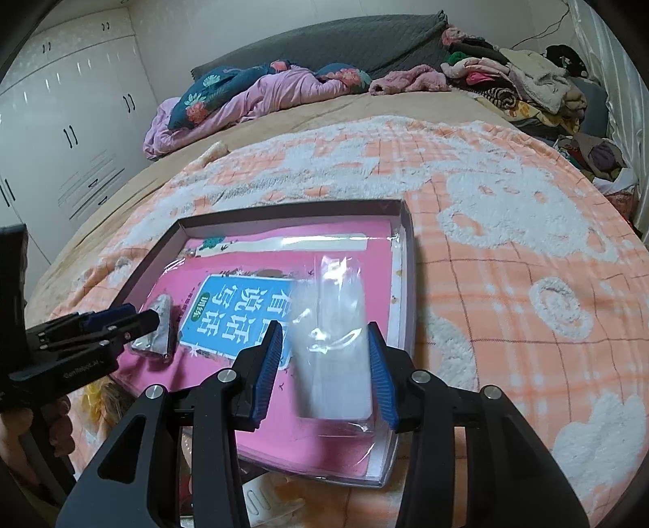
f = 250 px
distance camera to pixel 456,422	0.058 m.
distance camera to pixel 319,355	0.106 m.
distance camera to pixel 126,195	0.822 m.
distance camera to pixel 259,247	0.275 m.
distance camera to pixel 231,319	0.204 m.
distance camera to pixel 366,237	0.248 m.
